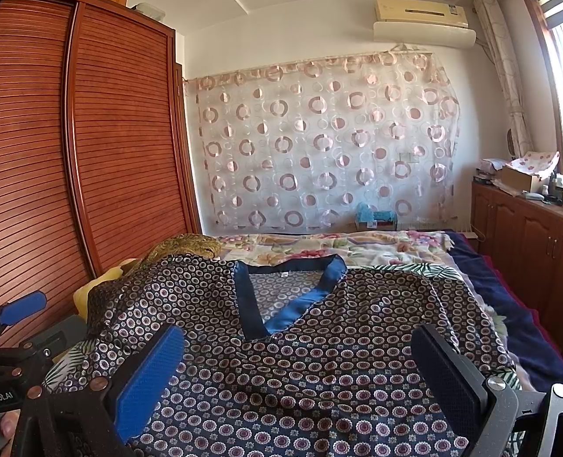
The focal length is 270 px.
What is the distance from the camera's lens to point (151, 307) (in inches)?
18.13

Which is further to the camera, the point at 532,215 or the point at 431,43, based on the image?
the point at 431,43

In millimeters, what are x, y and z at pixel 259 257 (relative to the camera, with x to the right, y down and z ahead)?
(-108, 143, 1348)

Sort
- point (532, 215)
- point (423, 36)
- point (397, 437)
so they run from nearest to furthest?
point (397, 437) < point (532, 215) < point (423, 36)

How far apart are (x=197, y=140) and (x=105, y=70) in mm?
1529

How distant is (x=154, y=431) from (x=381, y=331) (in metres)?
0.352

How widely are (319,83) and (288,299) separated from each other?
6.521ft

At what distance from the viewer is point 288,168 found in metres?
2.234

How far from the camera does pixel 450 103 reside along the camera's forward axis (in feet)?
5.621

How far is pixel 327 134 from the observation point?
207.3cm

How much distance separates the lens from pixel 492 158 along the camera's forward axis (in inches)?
67.84

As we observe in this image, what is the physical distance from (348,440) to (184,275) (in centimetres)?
45.6

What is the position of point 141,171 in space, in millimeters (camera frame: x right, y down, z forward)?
(-659, -276, 1148)

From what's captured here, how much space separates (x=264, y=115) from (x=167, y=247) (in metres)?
1.783

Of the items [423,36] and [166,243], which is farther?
[423,36]

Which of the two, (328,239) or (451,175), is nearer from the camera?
(328,239)

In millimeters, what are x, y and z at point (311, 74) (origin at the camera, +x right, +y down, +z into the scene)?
(222, -1254, 1953)

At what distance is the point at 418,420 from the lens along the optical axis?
21.3 centimetres

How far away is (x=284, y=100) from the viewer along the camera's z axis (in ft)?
6.799

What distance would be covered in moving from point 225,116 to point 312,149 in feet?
2.680

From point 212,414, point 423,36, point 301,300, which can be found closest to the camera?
point 212,414

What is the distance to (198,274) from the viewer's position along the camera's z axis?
1.870 feet

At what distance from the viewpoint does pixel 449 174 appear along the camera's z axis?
1863 mm
